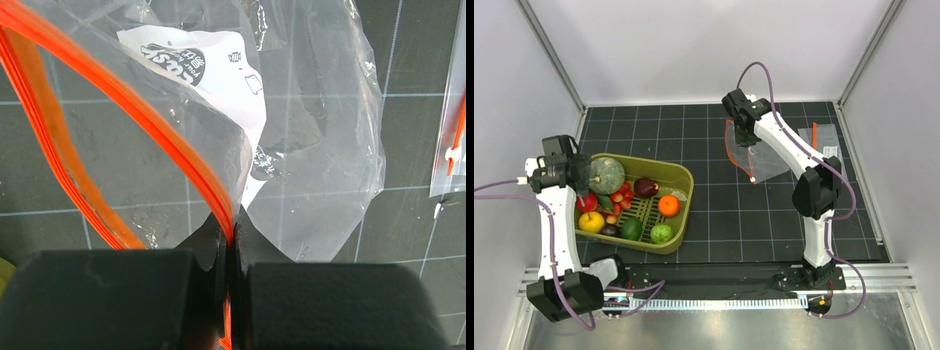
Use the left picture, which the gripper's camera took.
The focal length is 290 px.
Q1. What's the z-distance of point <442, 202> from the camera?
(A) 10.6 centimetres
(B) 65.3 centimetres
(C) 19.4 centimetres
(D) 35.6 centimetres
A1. D

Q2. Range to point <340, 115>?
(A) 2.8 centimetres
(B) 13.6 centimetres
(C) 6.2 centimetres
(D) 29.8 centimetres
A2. D

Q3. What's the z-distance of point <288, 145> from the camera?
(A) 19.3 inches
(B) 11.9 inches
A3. B

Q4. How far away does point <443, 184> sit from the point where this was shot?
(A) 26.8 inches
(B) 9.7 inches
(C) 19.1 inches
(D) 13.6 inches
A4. D

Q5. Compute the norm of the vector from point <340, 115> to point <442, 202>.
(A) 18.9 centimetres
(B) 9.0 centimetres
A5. A

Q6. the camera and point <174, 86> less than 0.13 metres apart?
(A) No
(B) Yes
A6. A

